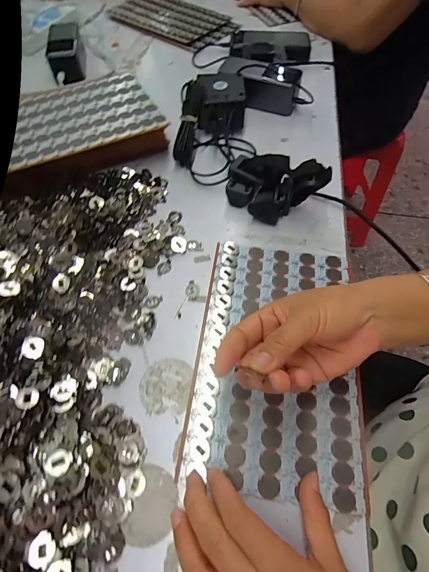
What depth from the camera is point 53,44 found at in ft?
1.906

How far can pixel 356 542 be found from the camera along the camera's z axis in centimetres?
24.6

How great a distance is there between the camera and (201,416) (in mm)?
291

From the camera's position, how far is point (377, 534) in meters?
0.284

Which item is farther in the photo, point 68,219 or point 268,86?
point 268,86

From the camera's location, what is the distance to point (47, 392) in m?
0.276

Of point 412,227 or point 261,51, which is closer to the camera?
point 261,51

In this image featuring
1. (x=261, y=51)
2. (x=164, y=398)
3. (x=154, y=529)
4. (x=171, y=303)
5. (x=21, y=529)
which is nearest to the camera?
(x=21, y=529)

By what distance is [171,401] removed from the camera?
0.304 m

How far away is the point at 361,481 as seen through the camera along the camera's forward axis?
0.267 m

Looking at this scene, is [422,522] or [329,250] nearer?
[422,522]

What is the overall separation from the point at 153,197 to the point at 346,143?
66.0 cm

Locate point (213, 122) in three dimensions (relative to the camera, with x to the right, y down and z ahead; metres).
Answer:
(-0.001, -0.237, 0.470)

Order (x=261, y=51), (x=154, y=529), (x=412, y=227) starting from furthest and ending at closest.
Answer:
(x=412, y=227)
(x=261, y=51)
(x=154, y=529)

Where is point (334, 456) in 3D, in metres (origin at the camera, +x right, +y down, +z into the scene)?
(0.102, 0.146, 0.277)

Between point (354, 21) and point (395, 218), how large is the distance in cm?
91.3

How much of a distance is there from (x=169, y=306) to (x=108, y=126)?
253 millimetres

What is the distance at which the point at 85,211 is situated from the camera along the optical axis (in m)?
0.377

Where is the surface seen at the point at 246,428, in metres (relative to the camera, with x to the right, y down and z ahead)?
(0.028, 0.128, 0.290)

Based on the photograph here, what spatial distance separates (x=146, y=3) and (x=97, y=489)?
977 millimetres

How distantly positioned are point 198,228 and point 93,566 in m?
0.336

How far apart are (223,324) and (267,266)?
9.3cm

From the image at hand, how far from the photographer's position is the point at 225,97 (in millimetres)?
464
